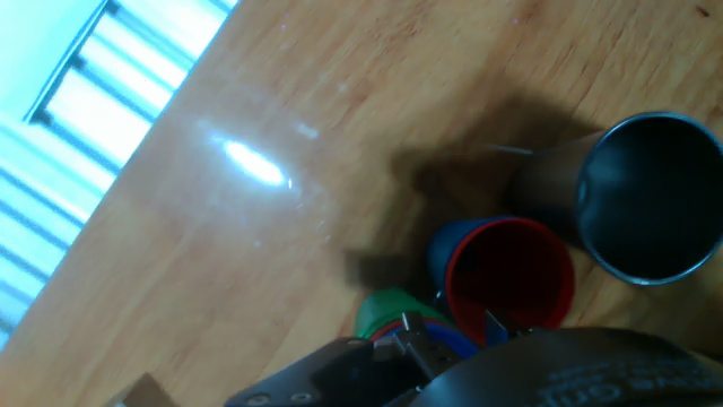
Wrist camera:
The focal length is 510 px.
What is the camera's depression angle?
84°
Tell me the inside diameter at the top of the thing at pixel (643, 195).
8 centimetres
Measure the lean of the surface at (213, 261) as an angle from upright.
90°
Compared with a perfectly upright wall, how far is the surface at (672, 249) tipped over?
4°
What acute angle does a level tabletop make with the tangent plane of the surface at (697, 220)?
83°
